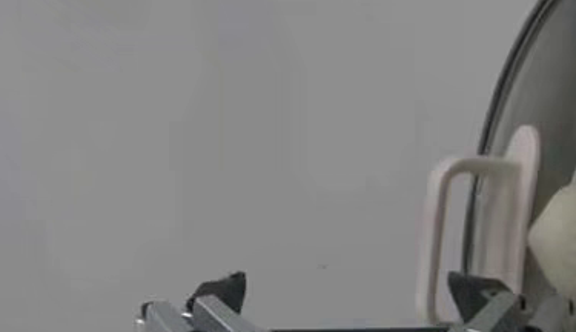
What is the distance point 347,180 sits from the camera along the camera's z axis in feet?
1.794

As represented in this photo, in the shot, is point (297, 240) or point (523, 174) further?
point (297, 240)

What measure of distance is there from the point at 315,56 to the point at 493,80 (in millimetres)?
197

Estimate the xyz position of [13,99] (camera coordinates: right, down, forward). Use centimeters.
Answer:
(-29.9, -7.3, 56.8)

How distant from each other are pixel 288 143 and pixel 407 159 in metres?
0.132

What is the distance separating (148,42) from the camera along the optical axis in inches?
22.07

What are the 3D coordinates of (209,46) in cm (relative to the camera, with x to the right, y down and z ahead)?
(-8.5, -13.0, 55.6)

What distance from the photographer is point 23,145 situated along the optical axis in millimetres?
566

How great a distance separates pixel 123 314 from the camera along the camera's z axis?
21.82 inches

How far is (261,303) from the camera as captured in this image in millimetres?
549

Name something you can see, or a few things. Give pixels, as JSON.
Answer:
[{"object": "handle", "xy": [435, 232]}]

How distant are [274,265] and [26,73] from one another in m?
0.342

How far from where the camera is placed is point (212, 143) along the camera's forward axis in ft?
1.813

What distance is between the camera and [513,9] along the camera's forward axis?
539 mm

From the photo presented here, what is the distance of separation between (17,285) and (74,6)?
309 mm

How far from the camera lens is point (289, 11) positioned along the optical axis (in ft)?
1.815

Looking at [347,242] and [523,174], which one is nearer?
[523,174]
